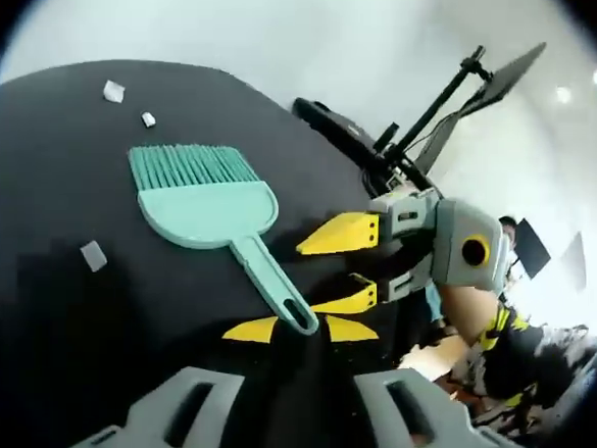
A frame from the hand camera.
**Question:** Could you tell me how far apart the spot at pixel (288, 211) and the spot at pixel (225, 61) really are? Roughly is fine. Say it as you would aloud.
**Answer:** twenty-five inches

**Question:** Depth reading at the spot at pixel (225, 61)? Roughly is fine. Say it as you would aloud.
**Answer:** twenty inches

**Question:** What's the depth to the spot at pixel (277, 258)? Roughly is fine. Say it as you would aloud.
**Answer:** six inches

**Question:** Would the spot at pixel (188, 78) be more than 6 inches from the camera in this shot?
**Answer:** yes

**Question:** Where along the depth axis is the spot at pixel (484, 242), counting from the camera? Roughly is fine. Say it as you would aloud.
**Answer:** five inches

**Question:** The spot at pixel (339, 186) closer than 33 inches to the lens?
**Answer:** yes

